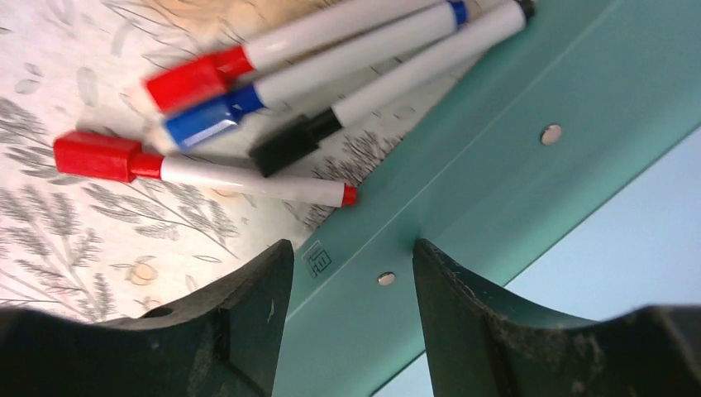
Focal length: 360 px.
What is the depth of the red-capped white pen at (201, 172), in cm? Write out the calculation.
Actual size ≈ 10.7 cm
Endpoints: (54, 148), (355, 199)
Size in pixels = √((355 - 54)² + (199 - 148)²) = 305 px
Distance = focal length · actual size / size in pixels = 360 · 10.7 / 305 = 12.6 cm
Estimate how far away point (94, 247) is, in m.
0.152
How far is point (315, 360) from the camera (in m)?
0.184
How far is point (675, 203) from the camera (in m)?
0.155
